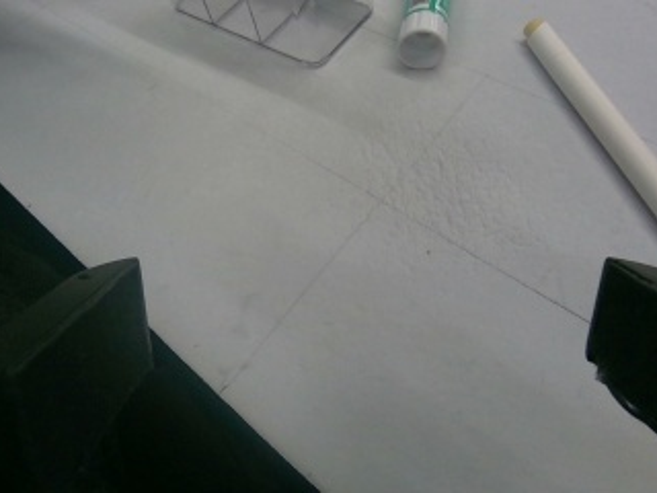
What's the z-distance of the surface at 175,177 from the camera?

23.3 cm

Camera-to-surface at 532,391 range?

16.3 cm

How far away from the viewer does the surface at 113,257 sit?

21.7 cm

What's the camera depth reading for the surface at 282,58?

26.0 cm

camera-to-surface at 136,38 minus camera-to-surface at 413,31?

7.0 cm

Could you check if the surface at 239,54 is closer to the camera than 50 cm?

yes

